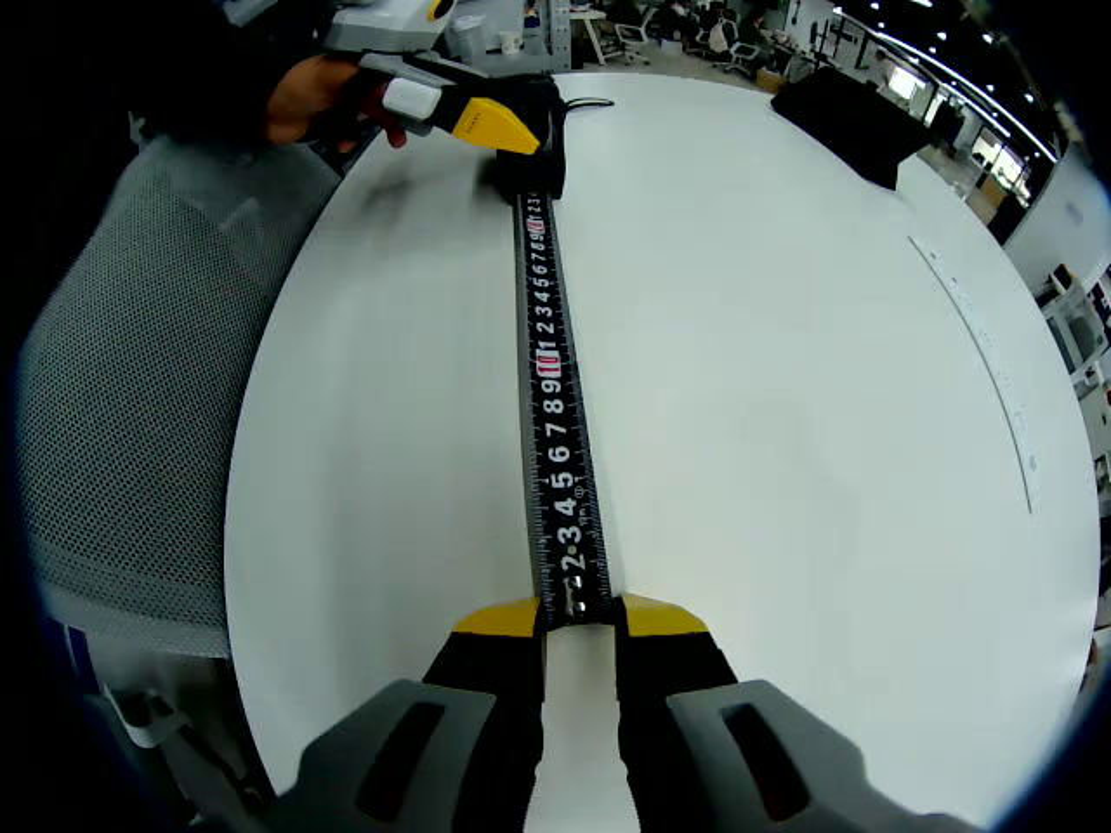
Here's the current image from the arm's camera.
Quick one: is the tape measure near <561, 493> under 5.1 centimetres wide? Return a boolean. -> True
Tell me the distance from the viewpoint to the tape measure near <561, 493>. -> 5 inches.
